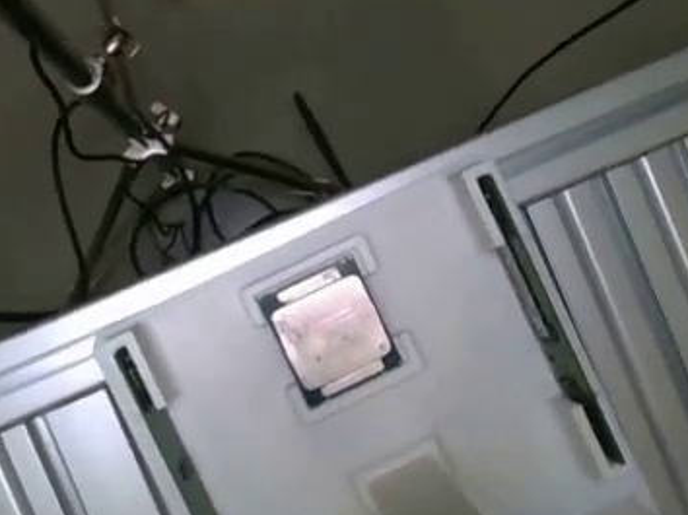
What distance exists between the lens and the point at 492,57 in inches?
48.89

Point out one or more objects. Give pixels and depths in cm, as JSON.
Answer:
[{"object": "white tray", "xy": [218, 401], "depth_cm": 33.5}, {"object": "CPU chip", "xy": [329, 331], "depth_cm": 32.7}]

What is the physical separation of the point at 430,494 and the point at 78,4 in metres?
1.119

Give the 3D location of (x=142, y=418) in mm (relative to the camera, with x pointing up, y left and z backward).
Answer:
(-66, 82, -304)

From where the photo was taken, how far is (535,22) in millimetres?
1253

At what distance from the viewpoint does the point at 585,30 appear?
126.2 cm

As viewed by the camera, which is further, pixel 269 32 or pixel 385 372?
pixel 269 32

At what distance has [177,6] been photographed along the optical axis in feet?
3.936

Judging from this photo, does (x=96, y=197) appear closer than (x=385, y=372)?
No

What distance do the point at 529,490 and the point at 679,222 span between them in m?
0.143

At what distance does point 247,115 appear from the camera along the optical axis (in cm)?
119.7

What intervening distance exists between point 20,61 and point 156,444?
3.441ft

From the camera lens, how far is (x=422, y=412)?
343mm

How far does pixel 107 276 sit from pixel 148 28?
406 millimetres

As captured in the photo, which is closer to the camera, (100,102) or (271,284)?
(271,284)

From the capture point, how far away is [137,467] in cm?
33.8

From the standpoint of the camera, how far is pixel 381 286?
34.3 cm

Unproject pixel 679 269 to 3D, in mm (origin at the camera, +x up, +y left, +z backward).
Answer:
(-6, -156, -372)
